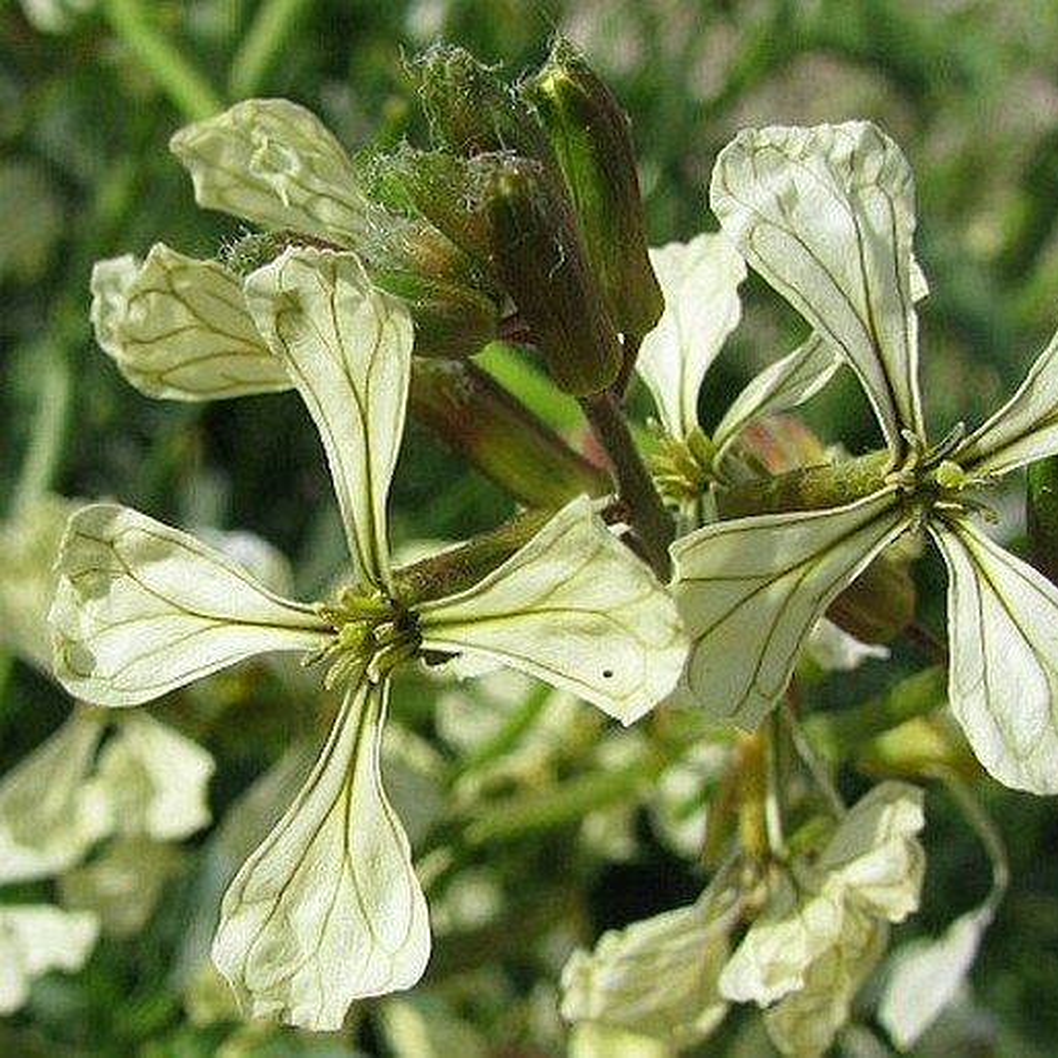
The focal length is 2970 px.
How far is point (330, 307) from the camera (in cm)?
10.7
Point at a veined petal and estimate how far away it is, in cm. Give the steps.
Location: (330, 892)
Edge pixels: (293, 1024), (383, 682)
Span in pixels = √((383 − 293)² + (1024 − 682)²) = 354 px
Physical span ≈ 1.3 cm
Distance from the camera = focal length × physical span ÷ span in pixels = 2970 × 1.3 ÷ 354 = 10.9 cm
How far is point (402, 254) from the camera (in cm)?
10.7
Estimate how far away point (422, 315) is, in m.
0.107
